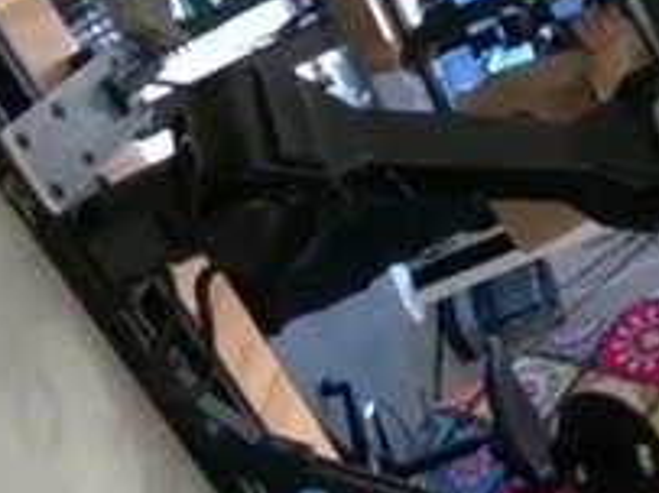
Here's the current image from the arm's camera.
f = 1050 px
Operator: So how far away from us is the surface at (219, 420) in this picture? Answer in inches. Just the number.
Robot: 25.1
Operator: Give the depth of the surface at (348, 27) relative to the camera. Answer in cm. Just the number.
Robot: 181.5
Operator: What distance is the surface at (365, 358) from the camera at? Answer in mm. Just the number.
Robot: 3522
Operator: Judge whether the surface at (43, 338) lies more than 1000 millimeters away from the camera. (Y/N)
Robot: N
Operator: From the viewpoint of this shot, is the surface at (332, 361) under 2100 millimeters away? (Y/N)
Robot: N
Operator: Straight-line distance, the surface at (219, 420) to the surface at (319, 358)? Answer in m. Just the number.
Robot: 2.561
